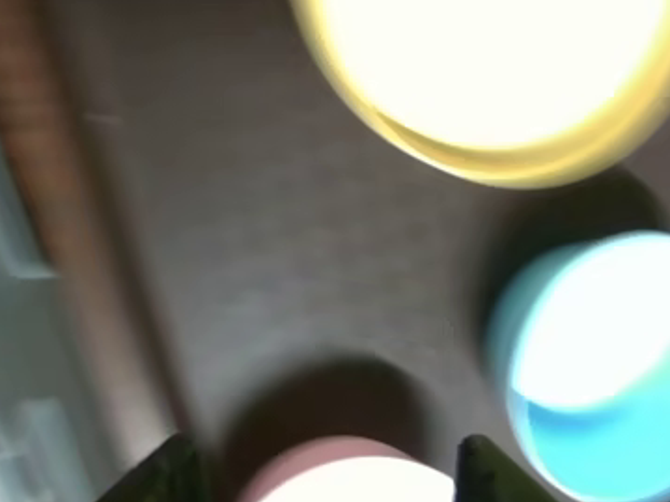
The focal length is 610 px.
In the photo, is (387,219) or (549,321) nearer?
(387,219)

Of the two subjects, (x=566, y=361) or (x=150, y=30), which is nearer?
(x=150, y=30)

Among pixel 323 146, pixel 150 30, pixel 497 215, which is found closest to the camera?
pixel 150 30

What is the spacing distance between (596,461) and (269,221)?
0.620 ft

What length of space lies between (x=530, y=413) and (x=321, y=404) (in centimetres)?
10.4

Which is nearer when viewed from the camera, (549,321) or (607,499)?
(607,499)

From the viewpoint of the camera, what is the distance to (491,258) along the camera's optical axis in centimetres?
28.7

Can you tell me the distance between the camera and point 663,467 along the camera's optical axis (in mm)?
278

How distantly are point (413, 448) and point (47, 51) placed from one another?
0.235m

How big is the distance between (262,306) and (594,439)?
0.176 meters

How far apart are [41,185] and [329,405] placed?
0.505 feet

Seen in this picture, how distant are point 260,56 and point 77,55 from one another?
7.1cm

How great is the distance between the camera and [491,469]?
8.0cm

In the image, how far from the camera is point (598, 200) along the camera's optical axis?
29.6 cm

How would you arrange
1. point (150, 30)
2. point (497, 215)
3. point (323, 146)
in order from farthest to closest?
point (497, 215) → point (323, 146) → point (150, 30)

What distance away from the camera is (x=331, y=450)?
0.276 m

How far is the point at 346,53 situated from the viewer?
0.252 metres

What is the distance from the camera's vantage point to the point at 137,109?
240mm

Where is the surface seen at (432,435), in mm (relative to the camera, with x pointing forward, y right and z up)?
(293, 47, -89)

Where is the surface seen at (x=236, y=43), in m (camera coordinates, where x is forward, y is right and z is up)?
(0.245, -0.040, 0.084)

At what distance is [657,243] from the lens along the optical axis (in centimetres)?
25.3

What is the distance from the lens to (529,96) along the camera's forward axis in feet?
0.908

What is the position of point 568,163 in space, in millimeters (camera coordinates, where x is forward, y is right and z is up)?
(270, 103, 39)
